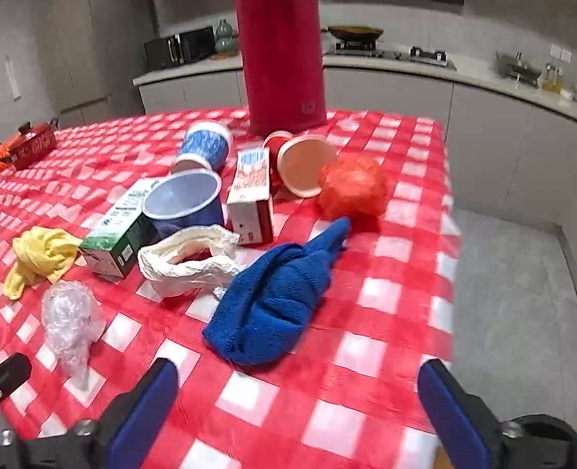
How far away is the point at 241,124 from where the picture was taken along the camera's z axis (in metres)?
0.56

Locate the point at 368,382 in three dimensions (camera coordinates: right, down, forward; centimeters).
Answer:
(5.2, 9.4, 18.3)

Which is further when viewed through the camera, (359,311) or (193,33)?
(193,33)

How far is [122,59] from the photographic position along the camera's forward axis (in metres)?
1.91

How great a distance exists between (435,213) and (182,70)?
6.790 ft

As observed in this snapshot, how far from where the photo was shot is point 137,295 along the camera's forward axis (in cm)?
26.2

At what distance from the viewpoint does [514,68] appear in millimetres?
1281

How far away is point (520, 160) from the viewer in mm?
1353

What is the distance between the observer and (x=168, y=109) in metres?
2.05

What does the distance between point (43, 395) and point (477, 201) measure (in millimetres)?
2001

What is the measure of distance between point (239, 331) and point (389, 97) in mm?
1607

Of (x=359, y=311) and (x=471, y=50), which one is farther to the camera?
(x=471, y=50)

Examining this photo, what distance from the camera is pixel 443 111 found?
1.41 metres

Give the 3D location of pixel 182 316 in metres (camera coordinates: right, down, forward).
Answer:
(-0.087, 0.064, 0.240)

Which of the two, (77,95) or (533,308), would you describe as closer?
(533,308)

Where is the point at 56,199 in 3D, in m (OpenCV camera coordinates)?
(-0.415, -0.077, 0.454)

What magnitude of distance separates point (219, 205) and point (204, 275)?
3.07 inches

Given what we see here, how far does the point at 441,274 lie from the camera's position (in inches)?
9.84

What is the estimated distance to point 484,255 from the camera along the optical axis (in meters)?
1.42

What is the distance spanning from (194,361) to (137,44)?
8.817 feet

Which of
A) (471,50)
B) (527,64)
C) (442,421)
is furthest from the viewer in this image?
(471,50)

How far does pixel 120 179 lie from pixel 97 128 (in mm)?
497

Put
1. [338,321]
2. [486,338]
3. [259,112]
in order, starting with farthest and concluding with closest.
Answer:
[486,338] > [259,112] > [338,321]
